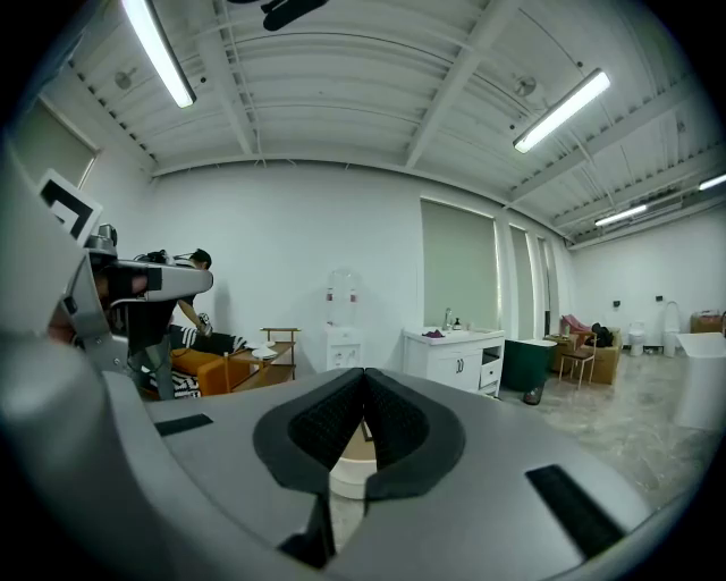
Camera-to-white cabinet at (454, 358) range? Use a full sentence.
Answer: From the look of it, the white cabinet at (454, 358) is 1.31 m from the camera.
Camera-to-point (315, 195) range? Use a full sentence.
Answer: From the look of it, point (315, 195) is 1.79 m from the camera.
Camera-to-point (498, 242) range? Use a full sentence.
Answer: From the look of it, point (498, 242) is 2.30 m from the camera.
Camera-to-point (438, 173) range? Use a full sentence.
Answer: From the look of it, point (438, 173) is 1.87 m from the camera.
Camera-to-point (356, 145) range? Use a full sentence.
Answer: From the look of it, point (356, 145) is 1.71 m from the camera.
Camera-to-point (271, 212) range? Use a full sentence.
Answer: From the look of it, point (271, 212) is 1.68 m from the camera.
Let me know the depth of point (236, 358). Tell me briefly.
Answer: In camera coordinates, point (236, 358) has a depth of 0.87 m.
In this picture, how far from the camera is point (440, 200)? Tell me briefly.
Answer: Point (440, 200) has a depth from the camera of 2.08 m.
